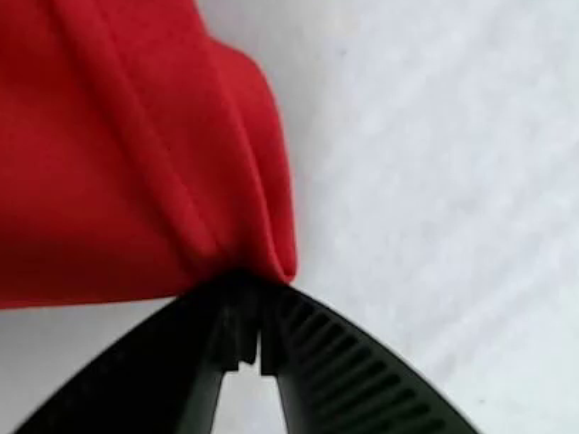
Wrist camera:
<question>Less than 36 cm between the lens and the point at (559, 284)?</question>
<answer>Yes</answer>
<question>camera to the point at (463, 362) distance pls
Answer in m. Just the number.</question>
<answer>0.208</answer>
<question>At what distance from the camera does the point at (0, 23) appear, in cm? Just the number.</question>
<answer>11.8</answer>
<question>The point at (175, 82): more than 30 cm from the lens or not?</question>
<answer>No</answer>
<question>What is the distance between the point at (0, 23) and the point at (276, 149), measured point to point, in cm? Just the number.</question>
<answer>5.9</answer>
